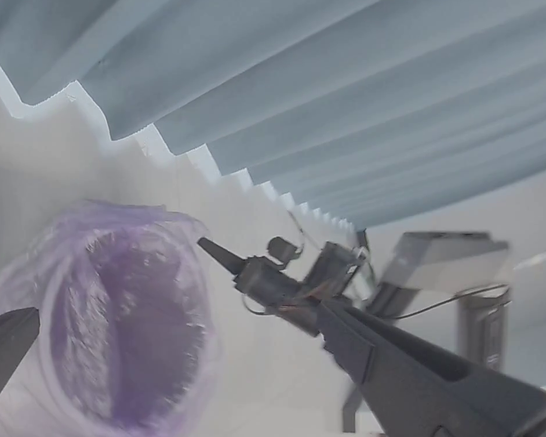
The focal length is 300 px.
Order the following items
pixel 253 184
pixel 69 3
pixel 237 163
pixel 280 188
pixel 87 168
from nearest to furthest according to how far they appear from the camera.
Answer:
pixel 69 3
pixel 87 168
pixel 237 163
pixel 253 184
pixel 280 188

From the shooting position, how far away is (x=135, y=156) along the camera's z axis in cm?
61.4

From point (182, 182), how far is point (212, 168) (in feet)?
0.493

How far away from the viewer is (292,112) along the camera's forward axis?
69.3 cm

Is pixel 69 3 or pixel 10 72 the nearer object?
pixel 69 3

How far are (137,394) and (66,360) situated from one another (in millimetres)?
101

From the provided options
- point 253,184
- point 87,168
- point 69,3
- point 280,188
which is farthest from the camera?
point 280,188

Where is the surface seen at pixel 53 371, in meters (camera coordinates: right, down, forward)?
(-0.163, 0.133, 0.190)

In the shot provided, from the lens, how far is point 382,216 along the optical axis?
2173mm

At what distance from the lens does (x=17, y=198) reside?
0.358 m

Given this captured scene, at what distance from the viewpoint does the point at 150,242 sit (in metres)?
0.321

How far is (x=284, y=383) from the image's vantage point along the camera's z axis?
1.028m

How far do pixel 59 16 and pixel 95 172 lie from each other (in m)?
0.316

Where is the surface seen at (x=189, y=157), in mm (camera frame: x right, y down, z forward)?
(-222, -163, 785)

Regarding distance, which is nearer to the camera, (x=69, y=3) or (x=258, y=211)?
(x=69, y=3)

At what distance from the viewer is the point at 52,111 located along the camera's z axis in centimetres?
42.6

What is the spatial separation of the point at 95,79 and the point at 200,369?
19.97 inches

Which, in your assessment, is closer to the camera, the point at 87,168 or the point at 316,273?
the point at 316,273

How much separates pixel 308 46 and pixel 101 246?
0.448m

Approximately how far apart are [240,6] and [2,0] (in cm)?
35.6

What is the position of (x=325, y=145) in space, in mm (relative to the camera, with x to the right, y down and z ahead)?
(155, -201, 869)

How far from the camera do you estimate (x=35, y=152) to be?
0.391 m

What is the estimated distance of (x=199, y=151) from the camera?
2.684 ft
